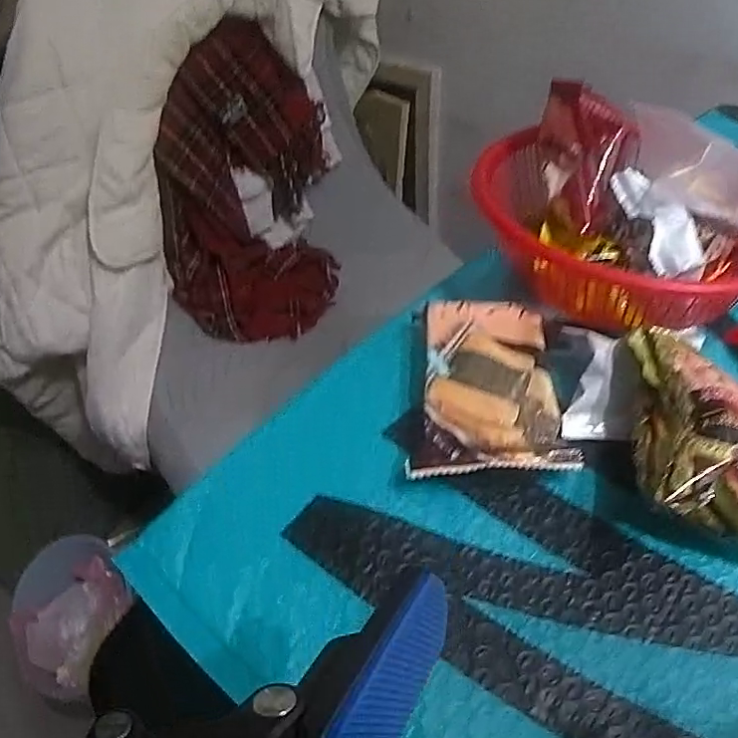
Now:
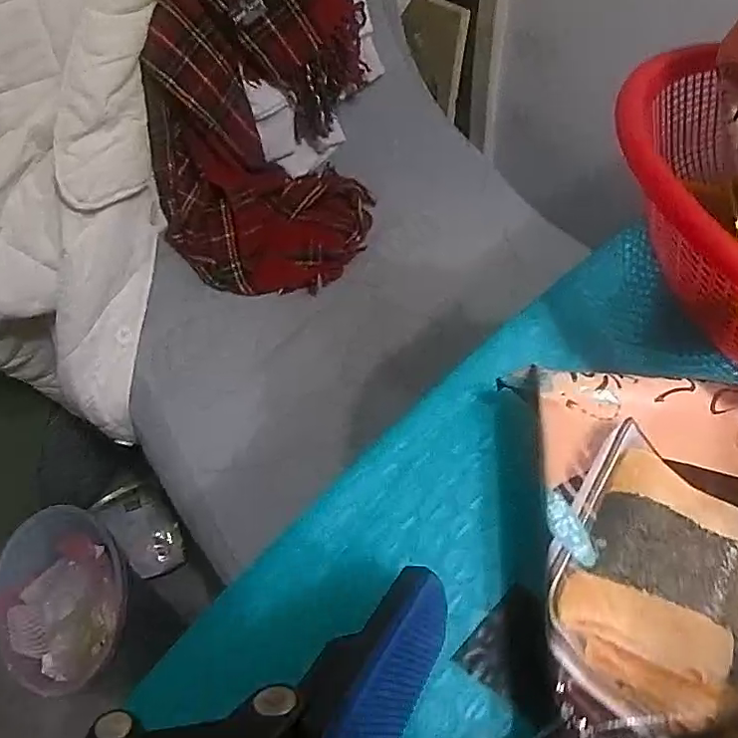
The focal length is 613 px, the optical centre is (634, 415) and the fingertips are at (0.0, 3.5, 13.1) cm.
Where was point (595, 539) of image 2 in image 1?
[450, 366]
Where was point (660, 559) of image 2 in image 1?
[484, 376]
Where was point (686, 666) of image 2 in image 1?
[491, 418]
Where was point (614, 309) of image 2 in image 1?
[479, 285]
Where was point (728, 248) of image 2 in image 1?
[516, 231]
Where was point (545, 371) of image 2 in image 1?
[431, 304]
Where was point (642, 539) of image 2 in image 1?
[475, 368]
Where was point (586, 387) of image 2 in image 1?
[451, 308]
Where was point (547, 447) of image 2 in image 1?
[429, 334]
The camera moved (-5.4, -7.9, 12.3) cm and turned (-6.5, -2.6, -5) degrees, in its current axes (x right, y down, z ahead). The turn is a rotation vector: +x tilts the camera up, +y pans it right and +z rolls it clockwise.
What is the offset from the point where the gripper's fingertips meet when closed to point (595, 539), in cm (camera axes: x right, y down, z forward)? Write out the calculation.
Match in image 1: (450, 366)
Lens distortion: small
With the camera's turn undone = (450, 366) rotated by (6.5, 2.6, 5) degrees = (485, 281)
Shift in y = 281 − 539 = -258 px
Pixels from centre = 281 − 415 = -134 px
Depth = (focal length × move down − pixels from centre × move ahead) ÷ shift = (613 × (-7.9) − (-134) × 12.3) ÷ (-258) = (-4842.7 − (-1648.2)) ÷ (-258) = -3194.5 ÷ (-258) = 12.4 cm
Right of the camera = (x − centre x) × depth ÷ focal length = (595 − 634) × 12.4 ÷ 613 = -0.8 cm
Down from the camera = (y − centre y) × depth ÷ focal length = (539 − 415) × 12.4 ÷ 613 = 2.5 cm
From the fingertips = (right, down, depth) − fingertips = (-0.8, 2.5, 12.4) − (0.0, 3.5, 13.1) = (-0.8, -1.0, -0.7) cm
Would the fingertips close on that exact spot? maybe
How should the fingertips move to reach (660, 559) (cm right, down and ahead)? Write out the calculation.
Match in image 1: (484, 376)
Lens distortion: small
With the camera's turn undone = (484, 376) rotated by (6.5, 2.6, 5) degrees = (518, 294)
Shift in y = 294 − 559 = -265 px
Pixels from centre = 294 − 415 = -121 px
Depth = (focal length × move down − pixels from centre × move ahead) ÷ shift = (613 × (-7.9) − (-121) × 12.3) ÷ (-265) = (-4842.7 − (-1488.3)) ÷ (-265) = -3354.4 ÷ (-265) = 12.7 cm
Right of the camera = (x − centre x) × depth ÷ focal length = (660 − 634) × 12.7 ÷ 613 = 0.5 cm
Down from the camera = (y − centre y) × depth ÷ focal length = (559 − 415) × 12.7 ÷ 613 = 3.0 cm
From the fingertips = (right, down, depth) − fingertips = (0.5, 3.0, 12.7) − (0.0, 3.5, 13.1) = (0.5, -0.5, -0.4) cm
Would the fingertips close on that exact spot? yes
